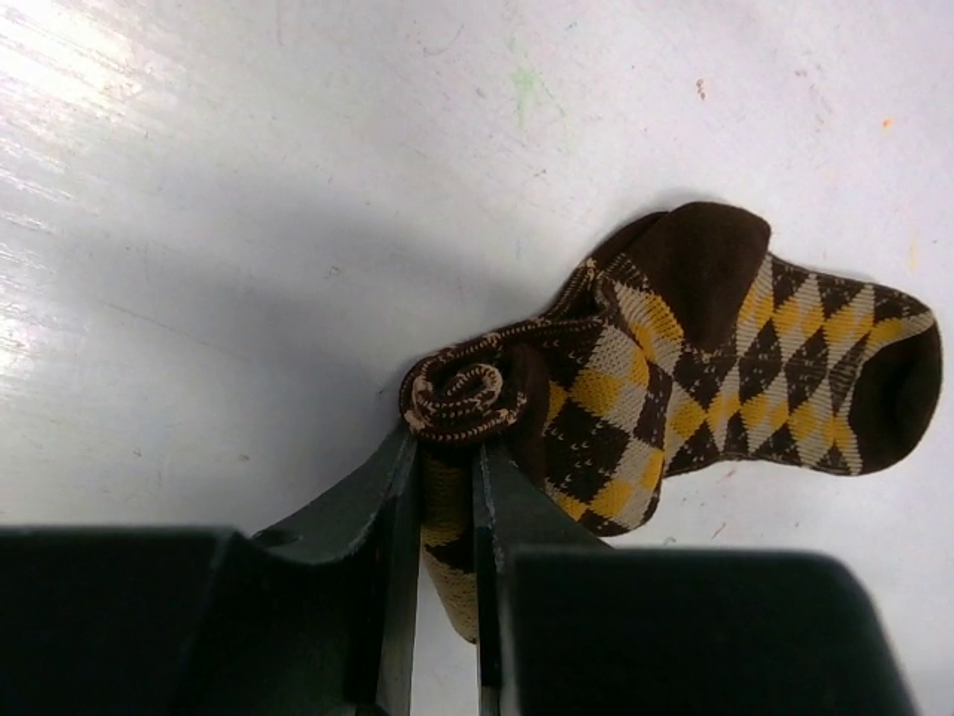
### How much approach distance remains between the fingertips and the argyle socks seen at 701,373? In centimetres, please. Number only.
3.6

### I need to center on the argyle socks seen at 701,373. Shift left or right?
right

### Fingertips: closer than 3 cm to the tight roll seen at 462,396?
Yep

